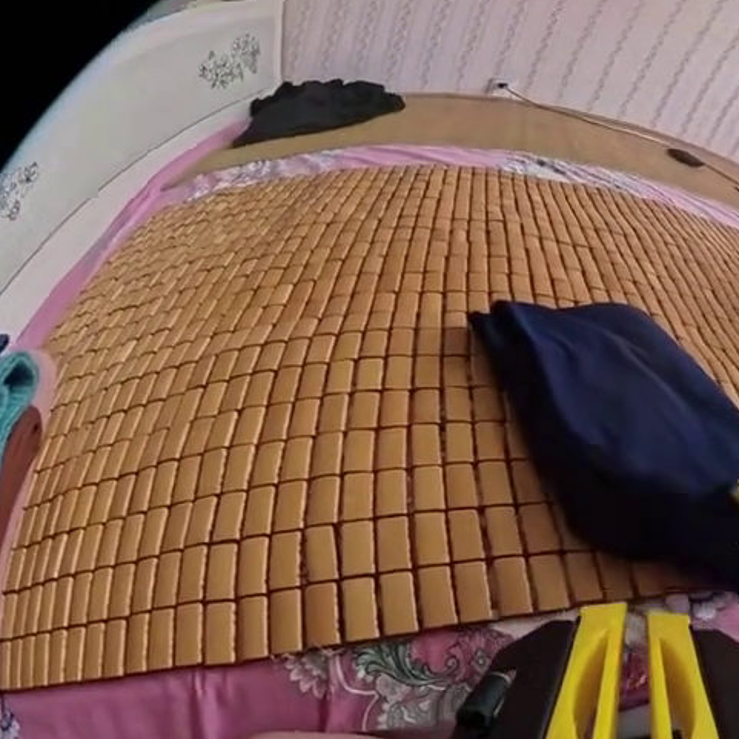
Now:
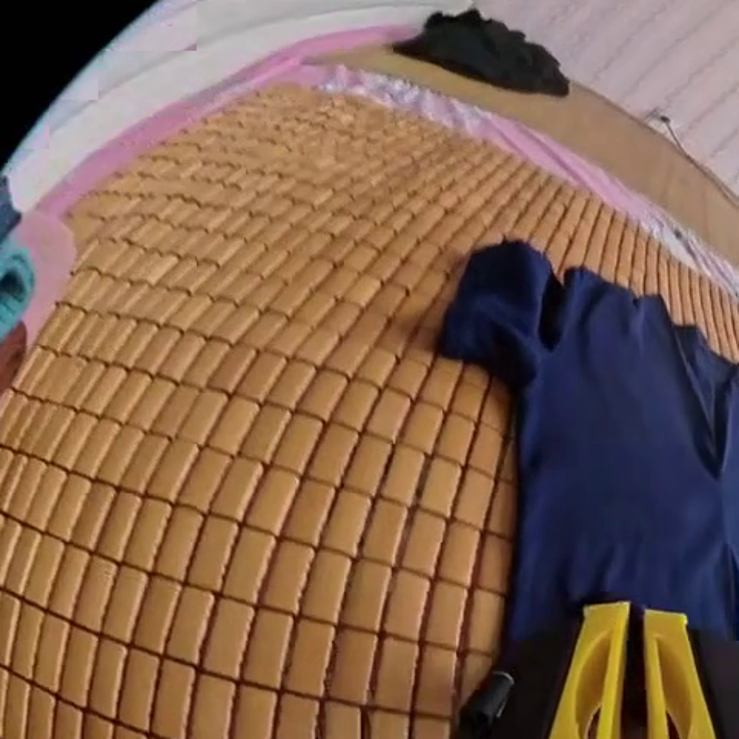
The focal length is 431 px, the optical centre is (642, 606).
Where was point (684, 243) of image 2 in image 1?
[550, 167]
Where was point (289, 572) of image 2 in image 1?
[269, 461]
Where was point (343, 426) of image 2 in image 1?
[289, 367]
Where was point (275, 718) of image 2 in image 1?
[269, 555]
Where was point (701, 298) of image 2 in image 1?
[579, 201]
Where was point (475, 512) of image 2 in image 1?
[401, 381]
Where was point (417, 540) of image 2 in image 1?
[359, 410]
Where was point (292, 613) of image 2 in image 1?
[275, 484]
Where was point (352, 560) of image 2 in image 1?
[314, 439]
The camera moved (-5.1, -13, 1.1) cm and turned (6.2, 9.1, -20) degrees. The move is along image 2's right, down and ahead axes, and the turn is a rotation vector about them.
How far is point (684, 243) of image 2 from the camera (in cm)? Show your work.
In image 1: (550, 167)
Lens distortion: too large to triangulate
Estimated depth ≈ 55.1 cm
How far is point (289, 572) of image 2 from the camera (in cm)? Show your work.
In image 1: (269, 461)
Lens distortion: too large to triangulate
Estimated depth ≈ 15.9 cm
